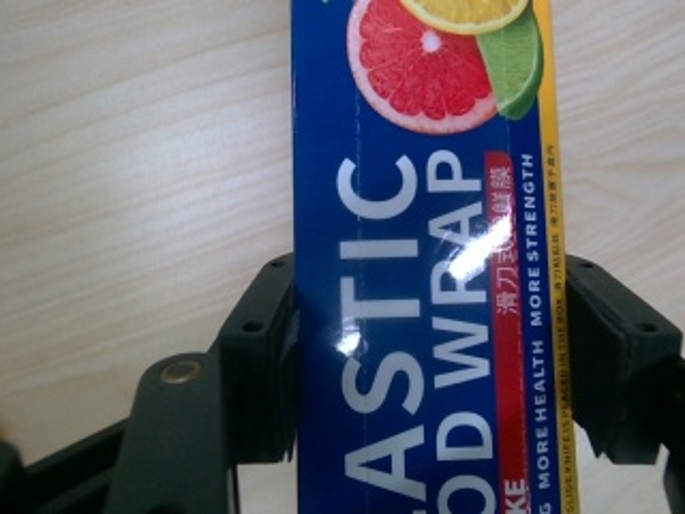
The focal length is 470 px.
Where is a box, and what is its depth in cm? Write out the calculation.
Pixel: (435, 422)
Edges: (297, 257), (562, 254)
Span in the image = √((562 − 297)² + (257 − 254)²) = 265 px
Real span ≈ 5.0 cm
Distance from the camera = focal length × real span / span in the image = 470 × 5.0 / 265 = 8.9 cm
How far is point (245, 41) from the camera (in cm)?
19.9
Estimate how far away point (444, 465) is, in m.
0.082
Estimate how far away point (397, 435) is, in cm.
8.2
